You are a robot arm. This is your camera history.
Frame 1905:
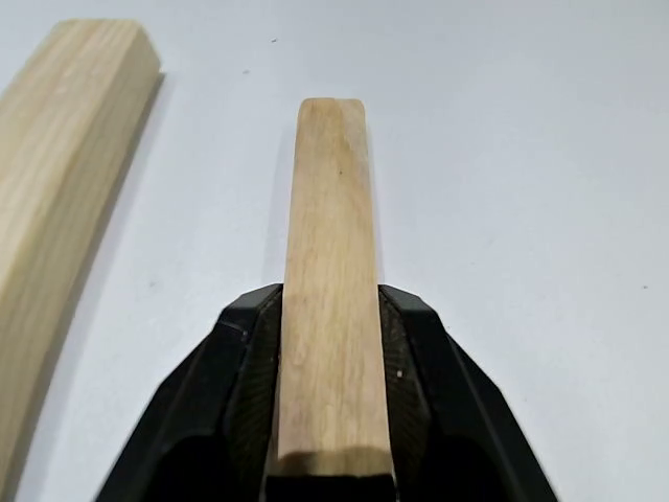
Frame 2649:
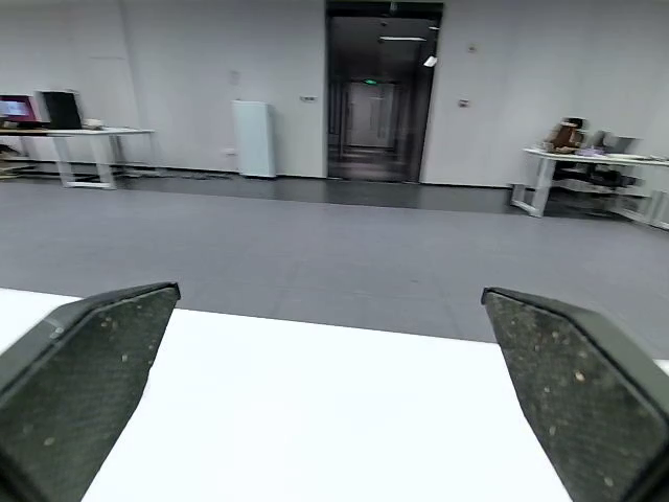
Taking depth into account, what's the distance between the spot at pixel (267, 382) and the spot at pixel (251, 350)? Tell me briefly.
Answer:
I'd say 48 mm.
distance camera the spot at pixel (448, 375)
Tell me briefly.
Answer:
I'd estimate 307 mm.
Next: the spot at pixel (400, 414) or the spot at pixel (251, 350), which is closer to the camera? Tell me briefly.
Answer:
The closer one is the spot at pixel (400, 414).
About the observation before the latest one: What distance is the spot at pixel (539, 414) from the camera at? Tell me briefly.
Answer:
I'd say 96 mm.
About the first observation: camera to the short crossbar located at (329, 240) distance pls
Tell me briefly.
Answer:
100 mm from the camera.
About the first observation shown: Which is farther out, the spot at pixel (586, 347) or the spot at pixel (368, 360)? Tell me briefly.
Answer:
The spot at pixel (586, 347) is farther.
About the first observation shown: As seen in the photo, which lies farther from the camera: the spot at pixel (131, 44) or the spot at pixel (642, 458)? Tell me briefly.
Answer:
the spot at pixel (131, 44)
